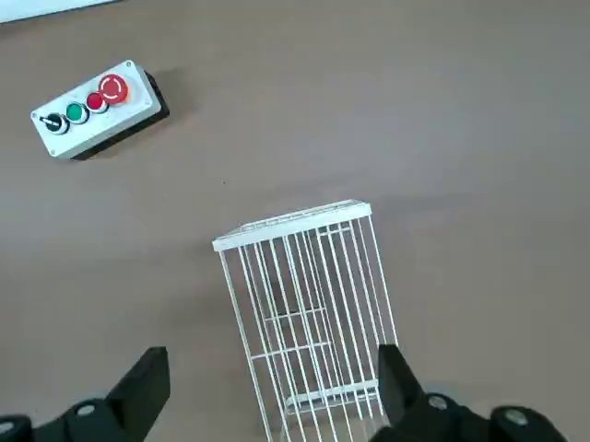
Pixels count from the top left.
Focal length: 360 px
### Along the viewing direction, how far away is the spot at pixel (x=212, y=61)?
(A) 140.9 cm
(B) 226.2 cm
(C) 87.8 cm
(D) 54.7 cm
D

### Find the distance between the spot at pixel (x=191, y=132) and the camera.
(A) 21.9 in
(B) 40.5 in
A

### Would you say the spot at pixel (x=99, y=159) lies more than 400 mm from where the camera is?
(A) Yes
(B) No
A

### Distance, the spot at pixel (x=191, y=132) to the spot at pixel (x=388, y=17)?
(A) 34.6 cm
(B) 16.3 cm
A

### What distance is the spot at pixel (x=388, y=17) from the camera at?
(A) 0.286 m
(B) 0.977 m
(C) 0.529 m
C

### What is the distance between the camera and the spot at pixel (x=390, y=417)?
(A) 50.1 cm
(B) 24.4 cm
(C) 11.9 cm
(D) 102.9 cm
C

